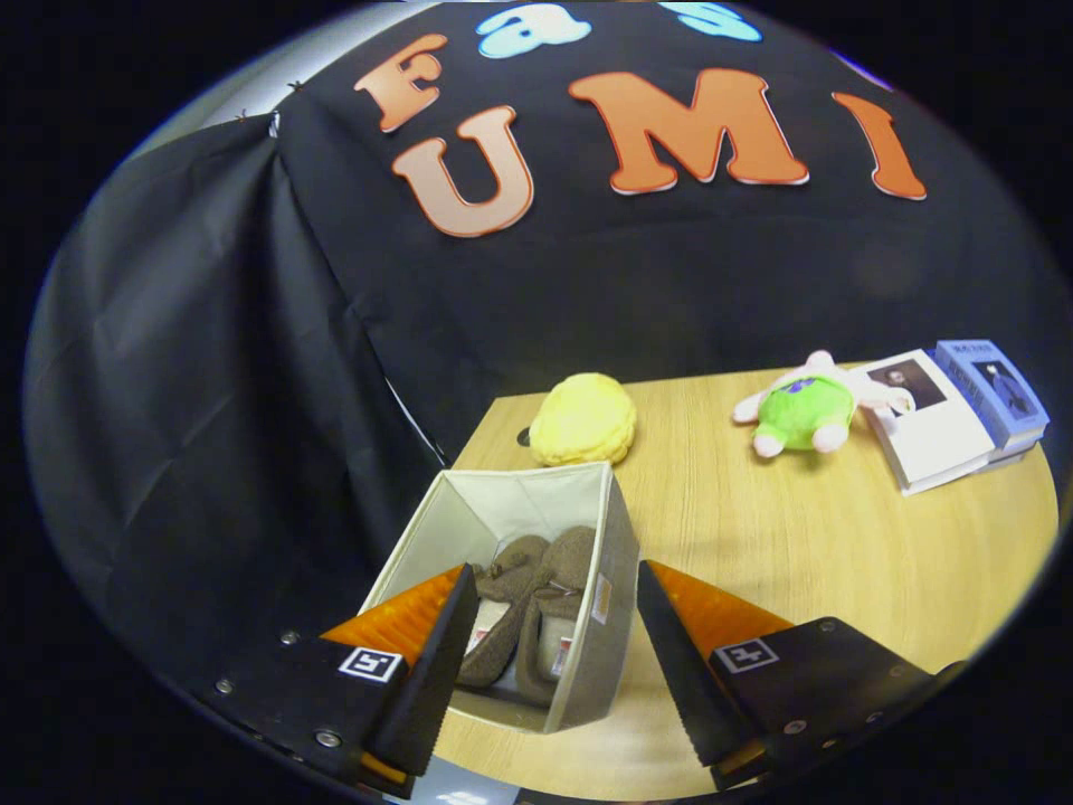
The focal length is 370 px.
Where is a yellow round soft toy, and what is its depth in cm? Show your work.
Position in the image: (585, 423)
Endpoints: (534, 419), (635, 419)
Size in the image = 635 - 534 = 101 px
True size ≈ 14.4 cm
Distance = focal length * true size / size in the image = 370 * 14.4 / 101 = 52.8 cm
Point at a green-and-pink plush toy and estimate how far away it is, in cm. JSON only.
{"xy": [804, 409], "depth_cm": 37.1}
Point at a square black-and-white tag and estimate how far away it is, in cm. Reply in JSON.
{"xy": [371, 663], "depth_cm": 6.6}
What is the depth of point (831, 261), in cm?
45.2
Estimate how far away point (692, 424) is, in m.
0.549
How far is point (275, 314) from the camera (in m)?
0.607
